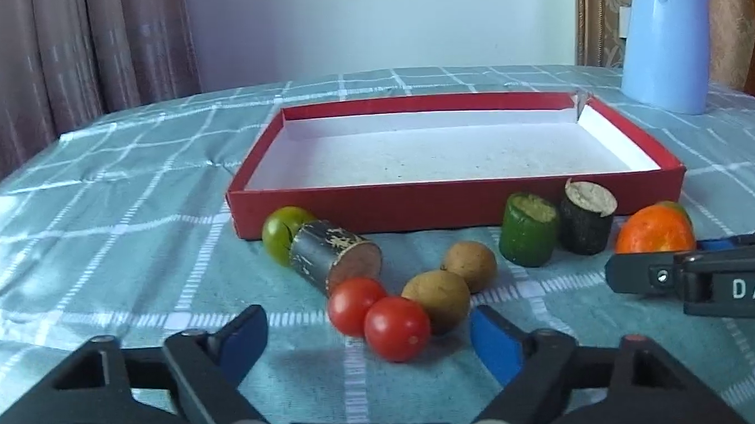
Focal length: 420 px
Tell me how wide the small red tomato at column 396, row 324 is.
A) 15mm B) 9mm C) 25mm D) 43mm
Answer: C
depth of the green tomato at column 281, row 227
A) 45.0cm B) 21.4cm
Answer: B
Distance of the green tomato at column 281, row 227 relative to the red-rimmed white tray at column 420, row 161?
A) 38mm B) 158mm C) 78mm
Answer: B
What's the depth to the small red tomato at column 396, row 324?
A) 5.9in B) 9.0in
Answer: A
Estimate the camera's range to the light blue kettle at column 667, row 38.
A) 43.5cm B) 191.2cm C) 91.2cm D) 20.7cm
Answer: A
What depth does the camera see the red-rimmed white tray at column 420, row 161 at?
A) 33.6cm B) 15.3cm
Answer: A
